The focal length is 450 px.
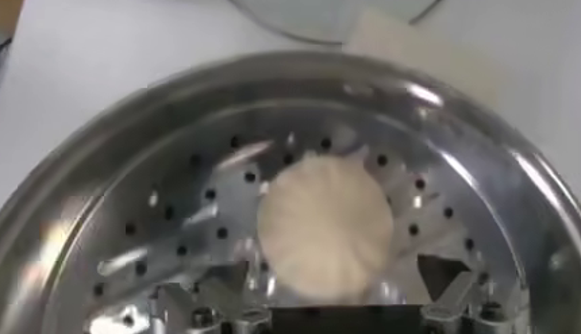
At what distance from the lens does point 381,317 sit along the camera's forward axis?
0.160 m

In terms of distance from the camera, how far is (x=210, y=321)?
151 mm

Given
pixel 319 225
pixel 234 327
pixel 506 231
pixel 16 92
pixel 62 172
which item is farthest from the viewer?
pixel 16 92

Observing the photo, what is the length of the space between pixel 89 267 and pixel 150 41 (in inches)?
9.70

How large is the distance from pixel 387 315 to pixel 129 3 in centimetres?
39.1

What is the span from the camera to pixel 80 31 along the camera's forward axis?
0.427 m

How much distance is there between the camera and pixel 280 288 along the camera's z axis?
0.875 ft

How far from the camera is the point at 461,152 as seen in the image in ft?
0.807

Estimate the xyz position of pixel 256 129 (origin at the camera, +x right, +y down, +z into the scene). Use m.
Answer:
(-0.020, -0.022, 0.268)

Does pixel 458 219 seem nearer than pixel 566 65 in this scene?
Yes

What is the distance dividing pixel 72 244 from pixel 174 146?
0.074 m

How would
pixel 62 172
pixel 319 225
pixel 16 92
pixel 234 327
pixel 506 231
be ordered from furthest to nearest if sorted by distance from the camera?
pixel 16 92 → pixel 506 231 → pixel 319 225 → pixel 62 172 → pixel 234 327

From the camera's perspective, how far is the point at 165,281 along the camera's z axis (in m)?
0.258

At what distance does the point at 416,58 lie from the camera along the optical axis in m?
0.437

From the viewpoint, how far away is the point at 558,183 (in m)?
0.202

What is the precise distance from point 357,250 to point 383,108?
83 millimetres

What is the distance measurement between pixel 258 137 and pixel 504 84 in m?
0.302

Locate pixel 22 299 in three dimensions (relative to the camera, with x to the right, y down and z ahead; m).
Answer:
(-0.127, 0.063, 0.219)

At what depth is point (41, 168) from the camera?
7.40 inches

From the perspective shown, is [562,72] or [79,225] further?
[562,72]

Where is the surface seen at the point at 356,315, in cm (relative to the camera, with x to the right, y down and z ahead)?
(2.4, 5.4, 16.1)

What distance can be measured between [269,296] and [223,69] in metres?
0.143

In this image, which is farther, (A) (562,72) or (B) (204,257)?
(A) (562,72)
